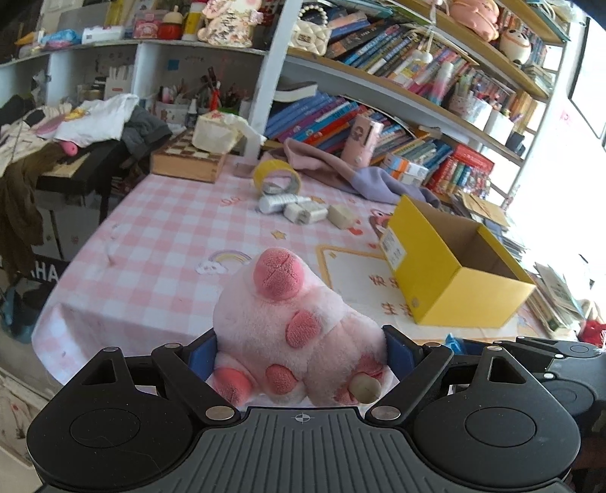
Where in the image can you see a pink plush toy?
(292,326)

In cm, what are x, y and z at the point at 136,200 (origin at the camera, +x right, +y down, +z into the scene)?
(-30.0, -11.0, 43.6)

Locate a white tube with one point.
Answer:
(280,203)

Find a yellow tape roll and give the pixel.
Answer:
(277, 176)

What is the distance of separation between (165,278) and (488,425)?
0.353m

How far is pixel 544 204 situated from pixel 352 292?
1426 mm

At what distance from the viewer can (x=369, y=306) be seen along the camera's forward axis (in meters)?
0.399

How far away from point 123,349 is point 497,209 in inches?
41.13

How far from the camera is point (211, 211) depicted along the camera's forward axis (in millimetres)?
476

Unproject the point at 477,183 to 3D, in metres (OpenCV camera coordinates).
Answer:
(0.625, -0.284, 0.857)

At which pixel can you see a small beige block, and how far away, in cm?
(341, 216), 55.1 cm

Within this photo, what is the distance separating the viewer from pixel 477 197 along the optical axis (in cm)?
81.5

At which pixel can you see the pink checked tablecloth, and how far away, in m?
(163,235), 0.388 m

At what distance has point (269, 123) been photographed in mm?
761

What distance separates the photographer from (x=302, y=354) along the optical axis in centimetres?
11.6

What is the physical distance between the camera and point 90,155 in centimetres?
47.1

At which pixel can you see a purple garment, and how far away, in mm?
(364, 178), 702 mm

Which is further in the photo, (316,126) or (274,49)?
(316,126)

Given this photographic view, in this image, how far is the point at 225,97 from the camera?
0.765 m

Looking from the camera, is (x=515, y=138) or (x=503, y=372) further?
(x=515, y=138)

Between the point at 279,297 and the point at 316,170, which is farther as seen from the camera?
the point at 316,170

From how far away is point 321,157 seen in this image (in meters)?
0.693

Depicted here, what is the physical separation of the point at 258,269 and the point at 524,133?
117.2 cm
